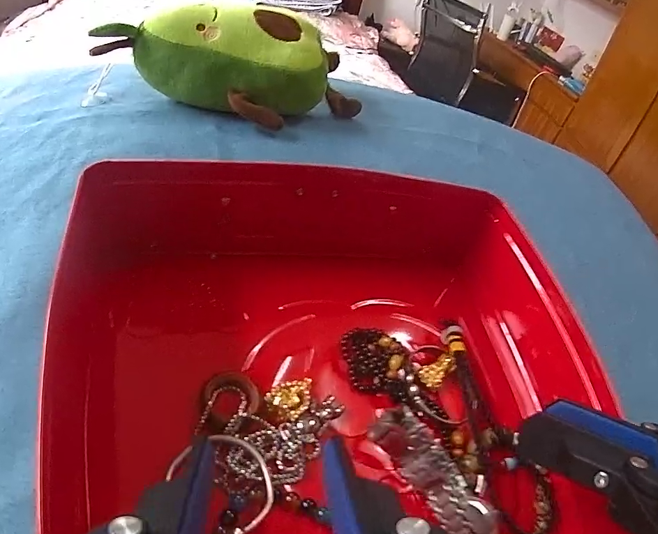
closest between the point at (345, 532) and the point at (447, 16): The point at (345, 532).
the point at (500, 69) ↔ the point at (202, 244) distance: 256 cm.
the point at (202, 244)-the point at (73, 221) closer to camera: The point at (73, 221).
z offset the point at (500, 69) from the point at (208, 180): 200 cm.
the point at (482, 433) z distance from camera: 21 cm.
true distance the point at (482, 433) to the point at (73, 221): 23 cm.
the point at (345, 532) distance from the point at (447, 16): 227 cm.
